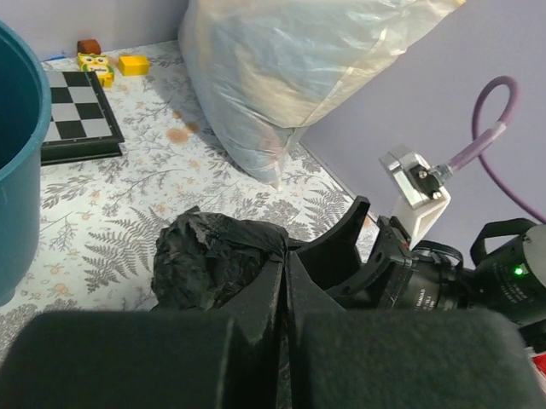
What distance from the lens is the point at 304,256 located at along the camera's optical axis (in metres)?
0.34

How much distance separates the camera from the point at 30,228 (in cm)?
37.2

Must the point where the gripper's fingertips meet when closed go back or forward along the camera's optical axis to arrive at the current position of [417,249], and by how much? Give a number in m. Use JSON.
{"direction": "forward", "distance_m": 0.140}

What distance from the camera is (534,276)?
0.22 m

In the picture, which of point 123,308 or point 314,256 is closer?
point 314,256

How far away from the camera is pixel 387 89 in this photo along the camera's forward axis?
72.3 centimetres

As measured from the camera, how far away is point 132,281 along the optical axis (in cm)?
51.9

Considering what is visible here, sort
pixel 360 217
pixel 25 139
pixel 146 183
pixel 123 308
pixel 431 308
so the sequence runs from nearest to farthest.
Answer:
pixel 431 308 < pixel 360 217 < pixel 25 139 < pixel 123 308 < pixel 146 183

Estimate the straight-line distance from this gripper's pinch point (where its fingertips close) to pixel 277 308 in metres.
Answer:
0.06

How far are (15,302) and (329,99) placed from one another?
519mm

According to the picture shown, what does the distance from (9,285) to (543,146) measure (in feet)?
2.60

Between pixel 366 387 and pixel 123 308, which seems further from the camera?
pixel 123 308

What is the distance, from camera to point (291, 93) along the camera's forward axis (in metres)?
0.58

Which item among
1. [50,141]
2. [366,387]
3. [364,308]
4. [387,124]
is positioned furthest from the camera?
[387,124]

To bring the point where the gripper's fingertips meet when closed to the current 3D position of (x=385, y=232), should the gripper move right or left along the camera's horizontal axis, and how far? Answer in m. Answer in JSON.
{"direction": "right", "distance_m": 0.081}

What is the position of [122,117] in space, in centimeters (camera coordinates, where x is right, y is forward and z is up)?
(-26.7, 66.5, 15.5)

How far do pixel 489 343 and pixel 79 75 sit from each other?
0.73 m

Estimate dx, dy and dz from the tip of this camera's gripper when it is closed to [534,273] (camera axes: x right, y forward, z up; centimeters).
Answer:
(15.8, 7.0, -2.3)

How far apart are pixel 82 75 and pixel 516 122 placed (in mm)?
744

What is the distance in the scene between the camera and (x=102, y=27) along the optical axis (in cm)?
69.6

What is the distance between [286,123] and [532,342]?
0.47 metres

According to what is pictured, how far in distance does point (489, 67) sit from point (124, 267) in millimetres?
659

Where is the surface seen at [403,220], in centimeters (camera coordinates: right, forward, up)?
(9.9, 27.5, -1.2)

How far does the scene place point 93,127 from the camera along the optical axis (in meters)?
0.58

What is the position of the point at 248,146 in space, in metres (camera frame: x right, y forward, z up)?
(-0.043, 0.664, 0.103)

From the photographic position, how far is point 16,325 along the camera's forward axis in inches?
17.28

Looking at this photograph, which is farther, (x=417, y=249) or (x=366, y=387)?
(x=417, y=249)
